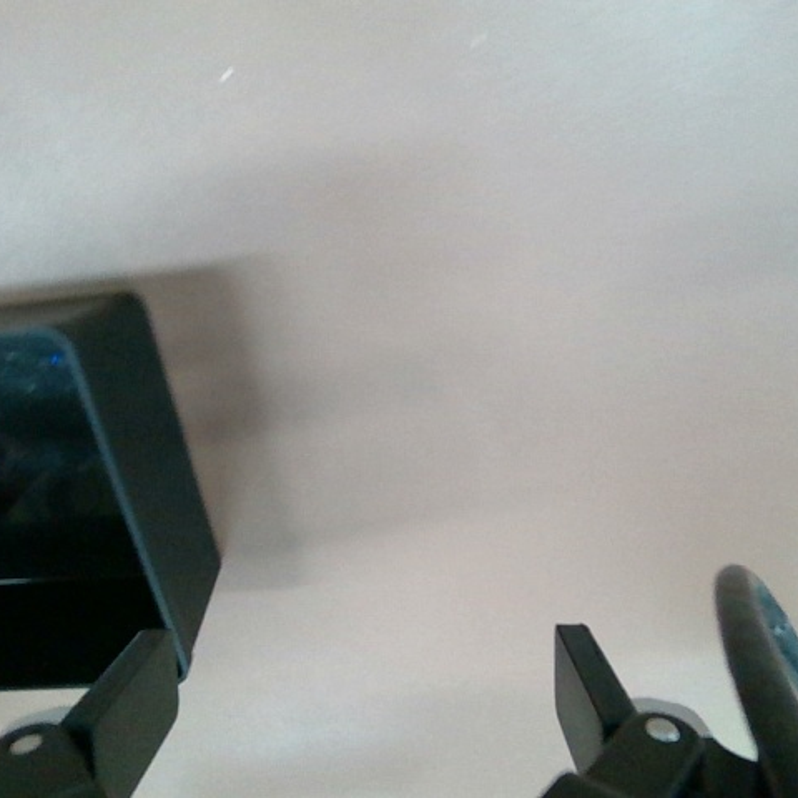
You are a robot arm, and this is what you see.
In which lateral direction, left or right, does the black box at (32, 474) sit relative to the gripper?
Answer: Left.
How far does the arm still need to advance before the fingertips are even with the black box at (32, 474)?
Answer: 28.3 centimeters.
